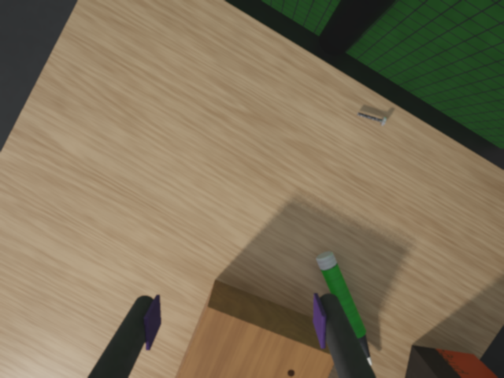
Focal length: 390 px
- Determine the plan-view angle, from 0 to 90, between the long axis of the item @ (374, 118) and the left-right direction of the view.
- About 16 deg
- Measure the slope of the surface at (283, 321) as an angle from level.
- About 90 deg
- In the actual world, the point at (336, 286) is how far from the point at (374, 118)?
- About 0.140 metres
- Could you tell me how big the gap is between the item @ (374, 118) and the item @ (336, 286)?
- About 0.111 metres
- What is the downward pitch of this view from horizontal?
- About 84 deg
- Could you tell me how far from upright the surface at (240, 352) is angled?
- About 90 deg
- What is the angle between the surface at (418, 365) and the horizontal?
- About 90 deg
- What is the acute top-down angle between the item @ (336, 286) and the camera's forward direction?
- About 26 deg
